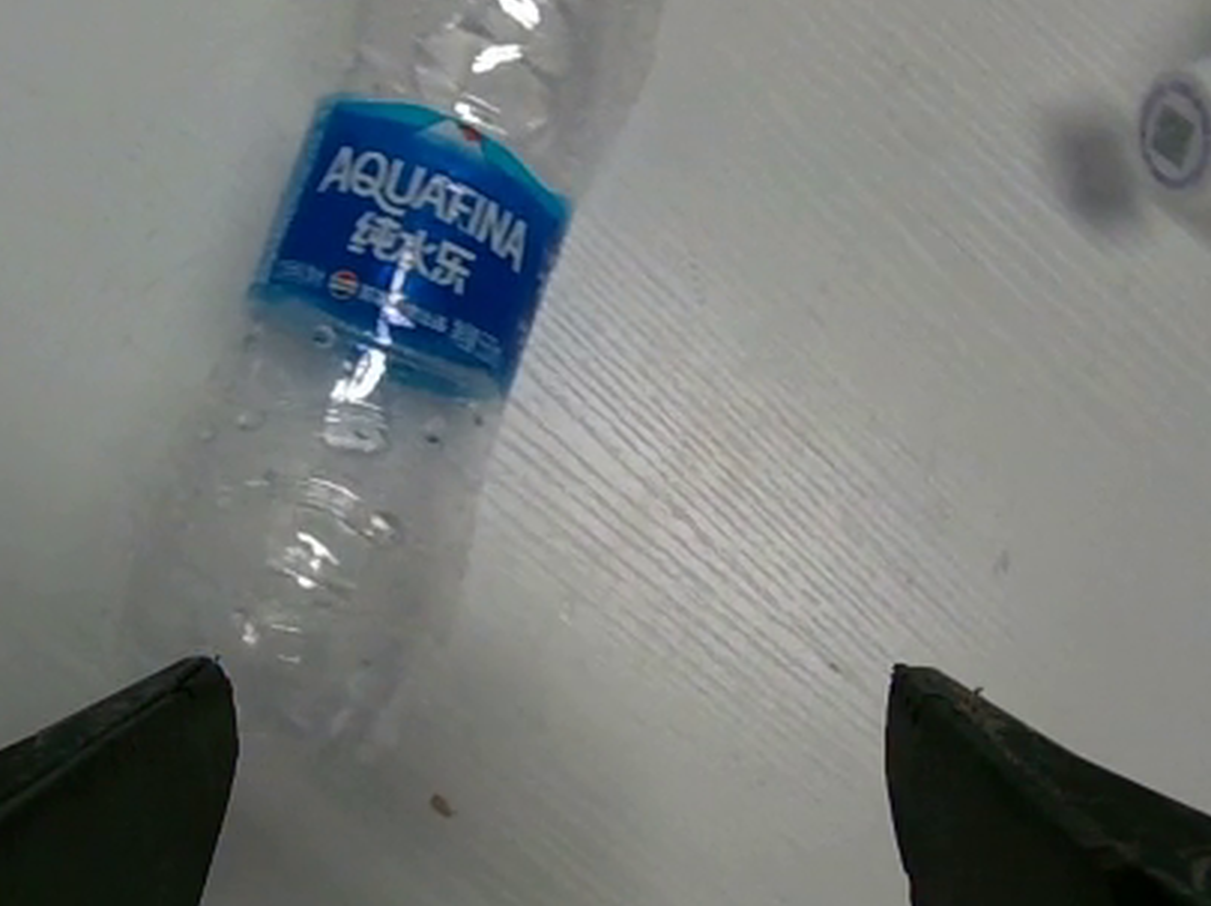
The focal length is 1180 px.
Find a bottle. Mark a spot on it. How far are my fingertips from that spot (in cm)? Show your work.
Where the fingertips would meet: at (554, 691), depth ≈ 14.9 cm
Bottle: at (303, 554), depth ≈ 22.5 cm
Ahead = object depth − fingertip depth = 22.5 − 14.9 = 7.6 cm
Right of the fingertips ≈ -5.1 cm
Down from the fingertips ≈ -1.7 cm
Straight-line distance = √(ahead² + right² + down²) = √(7.6² + (-5.1)² + (-1.7)²) = 9.3 cm
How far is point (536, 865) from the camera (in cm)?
28.1
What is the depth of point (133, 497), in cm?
26.5
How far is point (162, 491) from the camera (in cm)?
26.7
